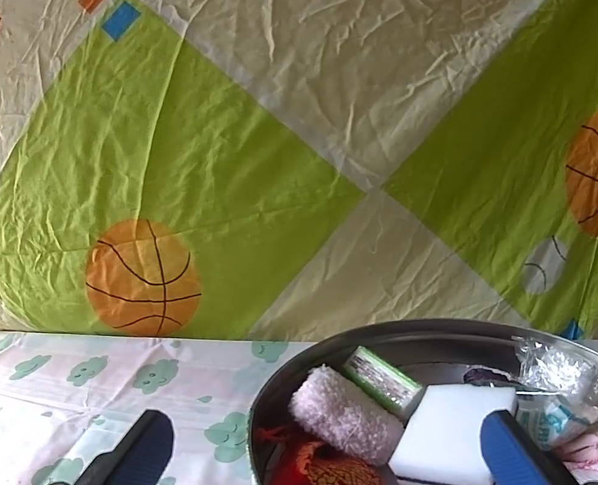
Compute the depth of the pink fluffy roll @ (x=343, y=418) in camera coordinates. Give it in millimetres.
181 millimetres
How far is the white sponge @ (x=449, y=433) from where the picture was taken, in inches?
5.9 inches
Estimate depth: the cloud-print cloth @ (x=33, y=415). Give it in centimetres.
25.6 centimetres
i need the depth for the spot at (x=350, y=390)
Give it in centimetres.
20.8 centimetres
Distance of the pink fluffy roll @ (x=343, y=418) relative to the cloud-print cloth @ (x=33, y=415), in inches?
11.6 inches
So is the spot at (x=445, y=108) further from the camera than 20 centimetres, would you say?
yes
